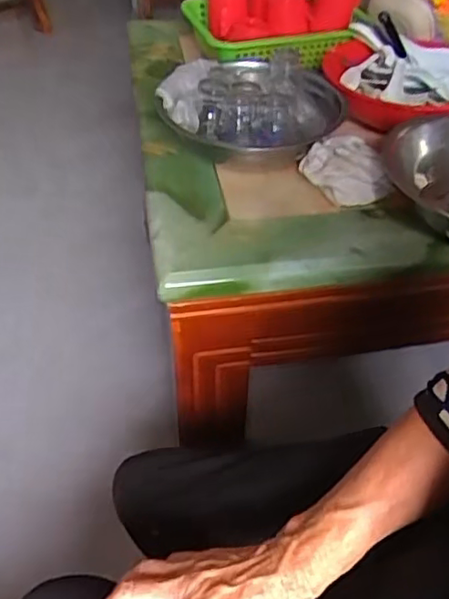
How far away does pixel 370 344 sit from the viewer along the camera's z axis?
843 millimetres

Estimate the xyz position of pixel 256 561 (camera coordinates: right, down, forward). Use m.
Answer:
(0.021, 0.166, 0.396)

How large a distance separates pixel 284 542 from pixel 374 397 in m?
0.74

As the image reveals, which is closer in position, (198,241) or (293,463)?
(293,463)

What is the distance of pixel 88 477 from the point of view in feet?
3.37

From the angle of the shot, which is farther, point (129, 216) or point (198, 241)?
point (129, 216)

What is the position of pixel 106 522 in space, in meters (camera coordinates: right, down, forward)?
(-0.192, 0.364, 1.021)

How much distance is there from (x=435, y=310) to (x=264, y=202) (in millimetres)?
268

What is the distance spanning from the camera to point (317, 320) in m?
0.78

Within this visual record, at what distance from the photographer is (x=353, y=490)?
0.40m

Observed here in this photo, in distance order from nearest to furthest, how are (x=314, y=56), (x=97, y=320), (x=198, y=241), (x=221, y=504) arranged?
1. (x=221, y=504)
2. (x=198, y=241)
3. (x=314, y=56)
4. (x=97, y=320)

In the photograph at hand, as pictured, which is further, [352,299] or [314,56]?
[314,56]

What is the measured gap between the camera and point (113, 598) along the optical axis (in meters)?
0.40

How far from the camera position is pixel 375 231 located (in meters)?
0.76

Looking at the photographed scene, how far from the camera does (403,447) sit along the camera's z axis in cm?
40.1

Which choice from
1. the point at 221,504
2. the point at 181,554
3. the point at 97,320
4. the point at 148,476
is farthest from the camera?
the point at 97,320

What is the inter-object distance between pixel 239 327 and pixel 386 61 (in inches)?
19.28

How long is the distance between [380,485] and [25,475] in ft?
2.50

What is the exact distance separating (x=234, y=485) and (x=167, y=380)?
65.0 centimetres

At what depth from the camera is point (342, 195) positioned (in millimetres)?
779

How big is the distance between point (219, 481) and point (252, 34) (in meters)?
0.75

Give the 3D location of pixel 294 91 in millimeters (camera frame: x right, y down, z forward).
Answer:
(96, -282, 838)

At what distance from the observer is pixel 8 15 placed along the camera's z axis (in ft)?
7.17
